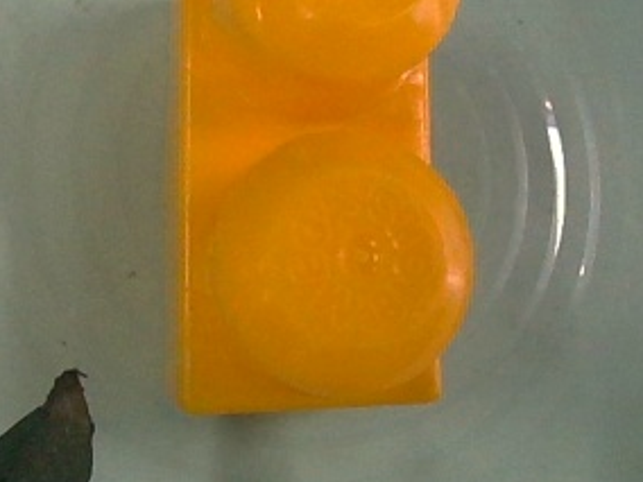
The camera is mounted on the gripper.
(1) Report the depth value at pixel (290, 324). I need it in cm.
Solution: roughly 8.5 cm
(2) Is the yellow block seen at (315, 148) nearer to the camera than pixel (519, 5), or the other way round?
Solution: the yellow block seen at (315, 148)
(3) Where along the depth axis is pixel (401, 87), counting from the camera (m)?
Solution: roughly 0.102 m
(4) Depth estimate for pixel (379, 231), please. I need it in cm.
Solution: roughly 8.7 cm
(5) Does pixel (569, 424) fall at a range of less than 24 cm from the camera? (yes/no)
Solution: yes
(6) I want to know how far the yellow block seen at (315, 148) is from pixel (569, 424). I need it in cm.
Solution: roughly 7.9 cm
